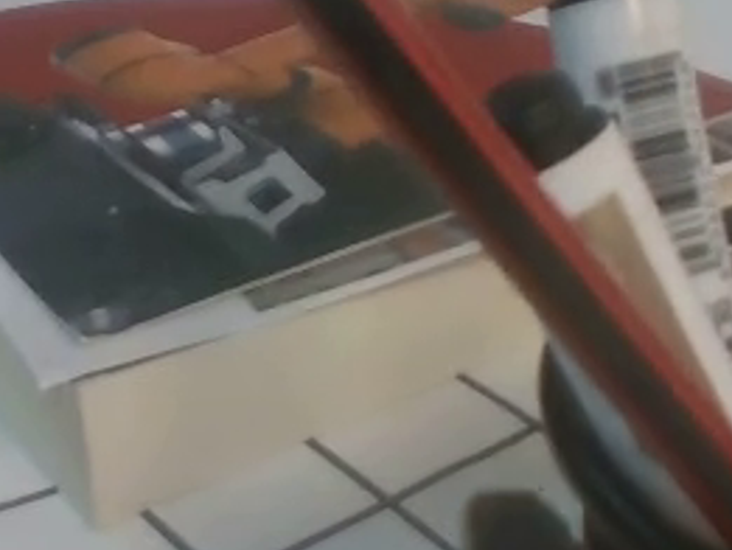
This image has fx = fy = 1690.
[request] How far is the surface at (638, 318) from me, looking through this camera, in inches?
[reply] 6 in
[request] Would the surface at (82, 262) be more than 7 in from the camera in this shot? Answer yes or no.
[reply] Yes
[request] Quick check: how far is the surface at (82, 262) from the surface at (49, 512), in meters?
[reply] 0.05 m
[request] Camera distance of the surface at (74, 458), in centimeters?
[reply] 33 cm
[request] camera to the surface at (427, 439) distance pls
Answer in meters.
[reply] 0.35 m
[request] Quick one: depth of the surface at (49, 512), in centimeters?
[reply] 34 cm
